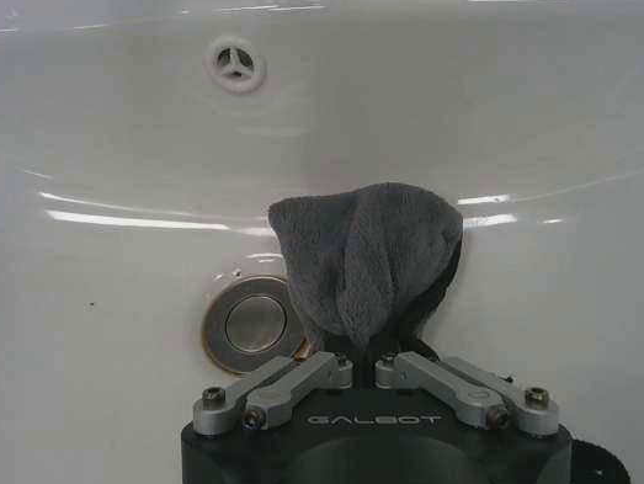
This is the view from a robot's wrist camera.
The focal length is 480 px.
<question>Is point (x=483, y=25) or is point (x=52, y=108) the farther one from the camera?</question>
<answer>The more distant is point (x=52, y=108).</answer>
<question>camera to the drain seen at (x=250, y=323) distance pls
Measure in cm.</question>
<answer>That's 26.6 centimetres.</answer>
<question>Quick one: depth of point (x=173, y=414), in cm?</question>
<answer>24.4 centimetres, roughly.</answer>
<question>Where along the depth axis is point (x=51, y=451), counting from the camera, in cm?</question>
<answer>Point (x=51, y=451) sits about 24.1 centimetres away.</answer>
